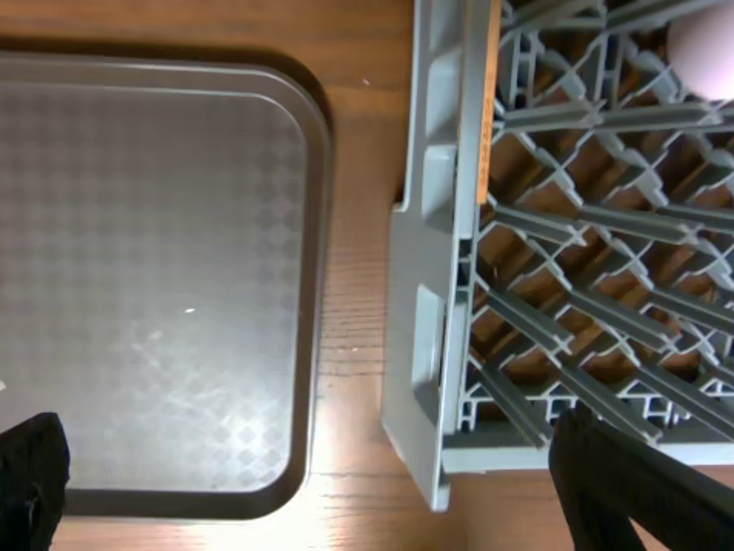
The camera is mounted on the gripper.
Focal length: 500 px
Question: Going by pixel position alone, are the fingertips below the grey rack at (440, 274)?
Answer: yes

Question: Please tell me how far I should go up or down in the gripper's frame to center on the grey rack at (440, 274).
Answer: down by 3 centimeters

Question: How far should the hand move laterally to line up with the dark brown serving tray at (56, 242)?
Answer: left by 15 centimeters

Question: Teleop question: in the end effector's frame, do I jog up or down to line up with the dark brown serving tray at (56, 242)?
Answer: down

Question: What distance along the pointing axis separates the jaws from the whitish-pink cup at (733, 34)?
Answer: roughly 18 centimeters

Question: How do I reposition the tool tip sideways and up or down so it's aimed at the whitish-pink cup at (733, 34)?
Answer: right by 20 centimeters; up by 8 centimeters

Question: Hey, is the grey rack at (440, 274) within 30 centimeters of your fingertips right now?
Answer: yes

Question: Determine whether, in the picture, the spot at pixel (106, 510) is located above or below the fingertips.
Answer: below

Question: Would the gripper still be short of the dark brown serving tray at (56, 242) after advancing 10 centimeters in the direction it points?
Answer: yes

